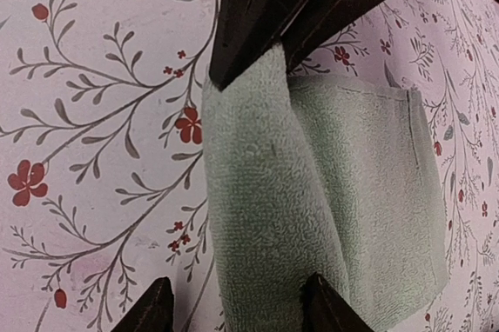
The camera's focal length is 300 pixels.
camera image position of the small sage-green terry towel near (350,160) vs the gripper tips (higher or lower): Higher.
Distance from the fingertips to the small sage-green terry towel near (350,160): 78 mm.
